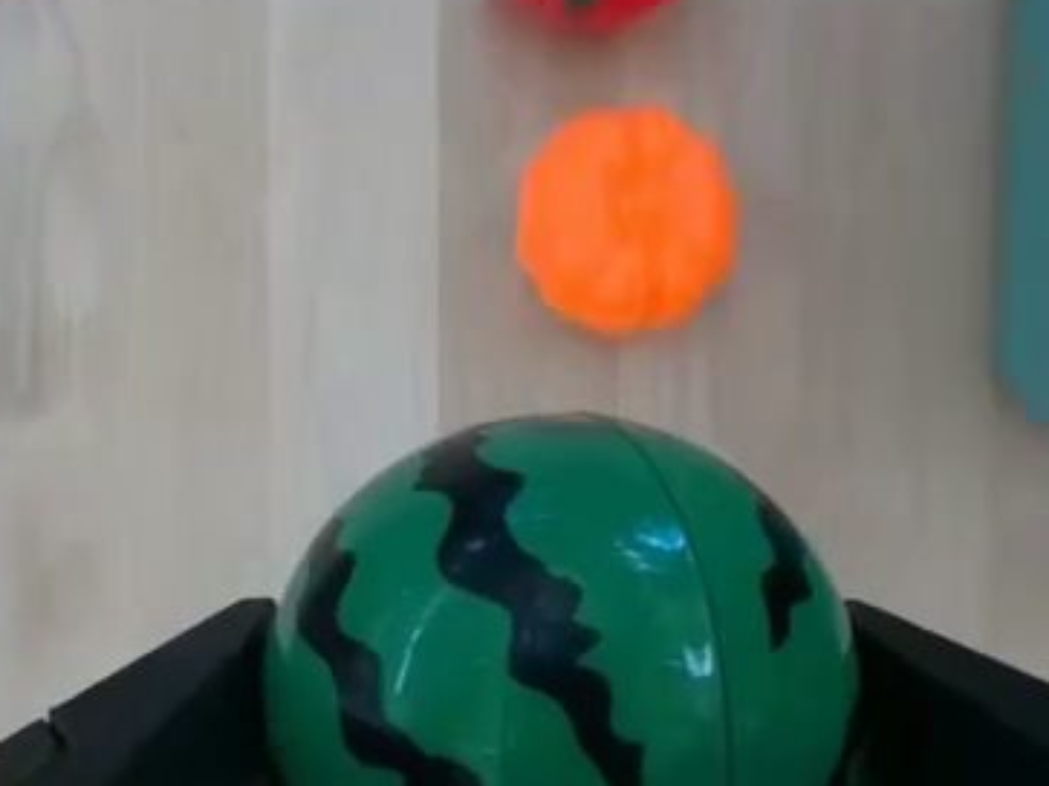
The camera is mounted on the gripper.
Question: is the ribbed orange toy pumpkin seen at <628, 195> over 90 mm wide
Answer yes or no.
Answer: no

